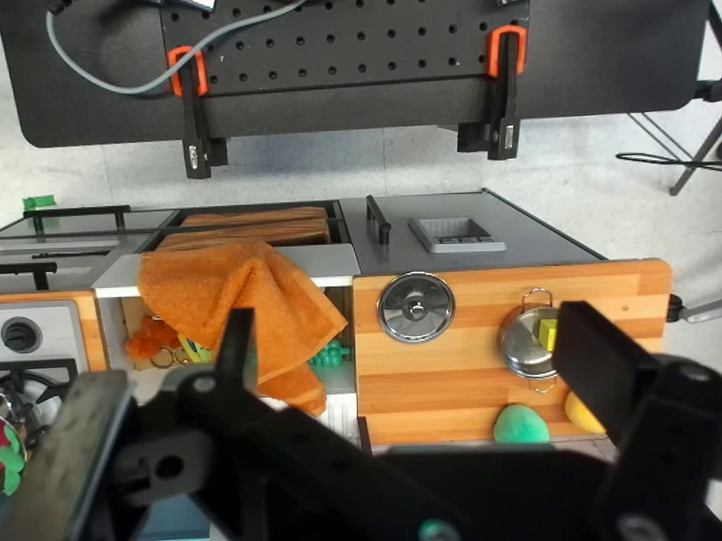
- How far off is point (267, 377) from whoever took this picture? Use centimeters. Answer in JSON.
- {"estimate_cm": 67.8}
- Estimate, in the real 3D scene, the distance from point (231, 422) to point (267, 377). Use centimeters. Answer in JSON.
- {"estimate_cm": 59.9}
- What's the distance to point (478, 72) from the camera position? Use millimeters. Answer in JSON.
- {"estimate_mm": 608}
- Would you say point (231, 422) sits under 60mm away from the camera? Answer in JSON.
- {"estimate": false}
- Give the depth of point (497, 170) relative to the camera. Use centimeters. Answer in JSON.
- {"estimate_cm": 137.9}
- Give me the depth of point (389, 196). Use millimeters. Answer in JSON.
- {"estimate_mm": 1349}
